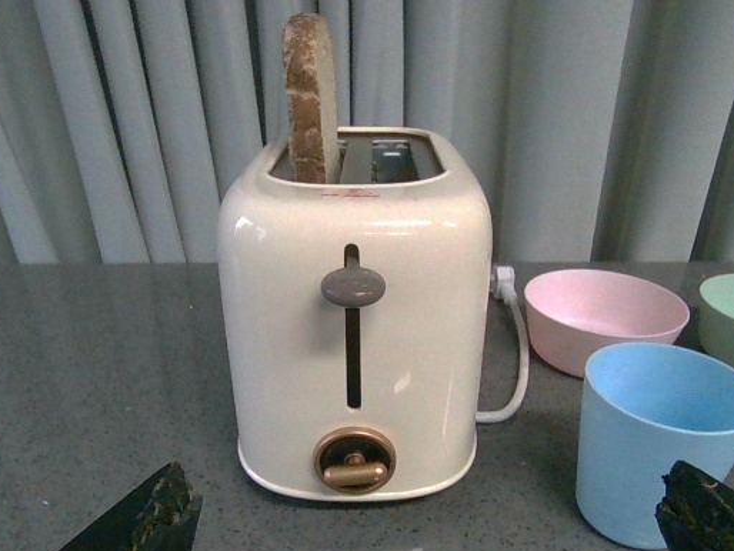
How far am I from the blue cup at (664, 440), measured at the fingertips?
~7.0 in
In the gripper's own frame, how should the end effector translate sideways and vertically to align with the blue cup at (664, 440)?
right by 4.6 in, down by 3.2 in
